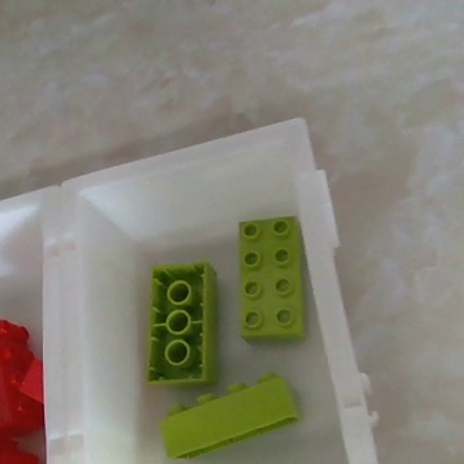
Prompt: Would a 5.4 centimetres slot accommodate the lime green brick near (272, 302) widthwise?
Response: yes

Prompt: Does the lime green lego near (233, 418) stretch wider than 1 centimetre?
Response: yes

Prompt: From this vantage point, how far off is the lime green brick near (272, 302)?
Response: about 27.8 centimetres

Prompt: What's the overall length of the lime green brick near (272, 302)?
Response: about 6.5 centimetres

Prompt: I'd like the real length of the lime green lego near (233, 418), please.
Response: about 6.5 centimetres

